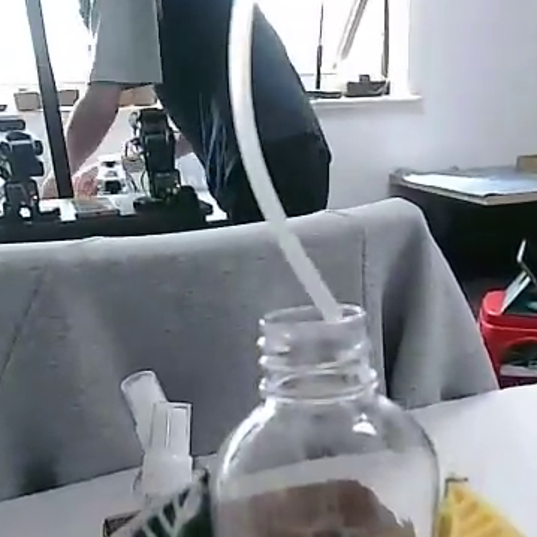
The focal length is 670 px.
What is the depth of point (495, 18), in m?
2.42
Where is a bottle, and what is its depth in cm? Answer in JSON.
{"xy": [326, 476], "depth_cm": 11.0}
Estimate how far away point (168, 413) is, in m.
0.31
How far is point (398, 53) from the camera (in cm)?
240.4
